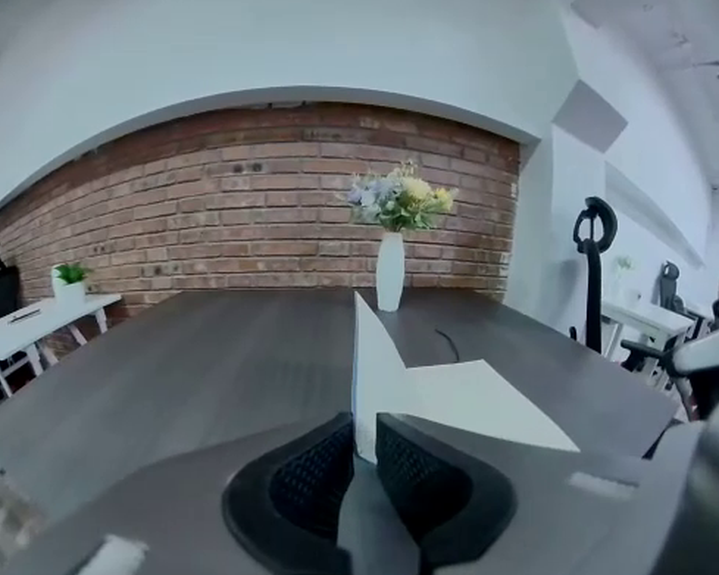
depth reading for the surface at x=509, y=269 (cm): 91.3
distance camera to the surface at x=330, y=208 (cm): 76.9
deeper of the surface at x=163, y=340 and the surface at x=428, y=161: surface at x=428, y=161
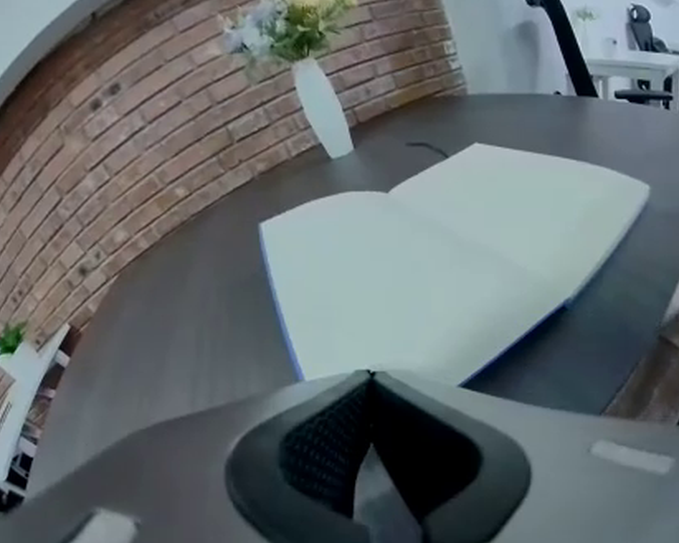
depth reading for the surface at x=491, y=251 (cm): 14.9
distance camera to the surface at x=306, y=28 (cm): 31.9
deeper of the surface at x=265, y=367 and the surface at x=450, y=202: surface at x=450, y=202
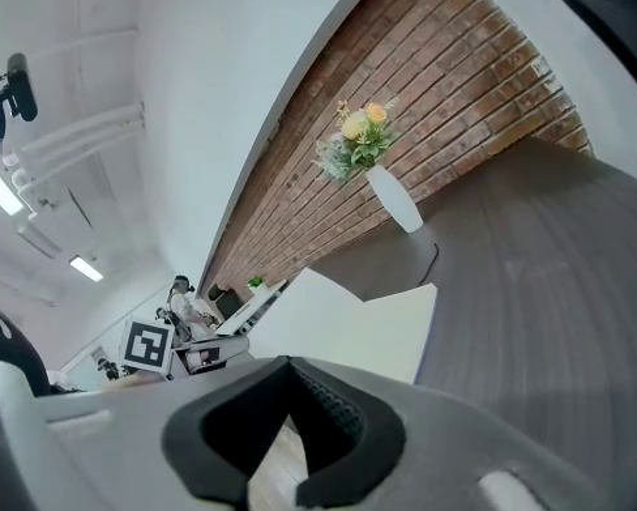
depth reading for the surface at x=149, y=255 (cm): 354.7
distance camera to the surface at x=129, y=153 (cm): 152.0
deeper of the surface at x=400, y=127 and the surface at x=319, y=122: surface at x=319, y=122
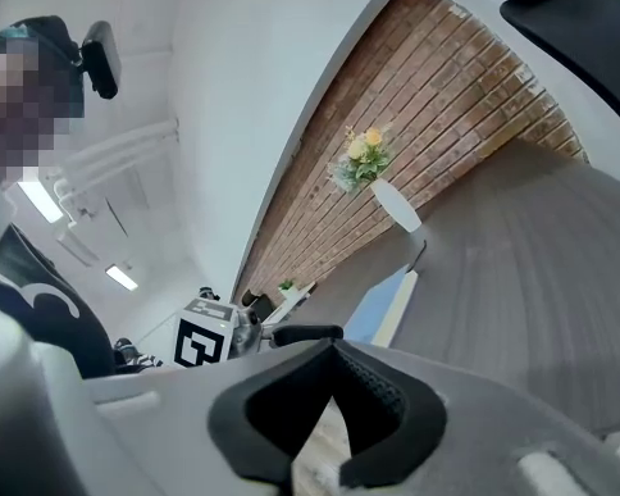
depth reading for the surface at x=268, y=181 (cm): 113.5
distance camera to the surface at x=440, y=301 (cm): 22.4
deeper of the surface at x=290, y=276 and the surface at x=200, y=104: surface at x=290, y=276
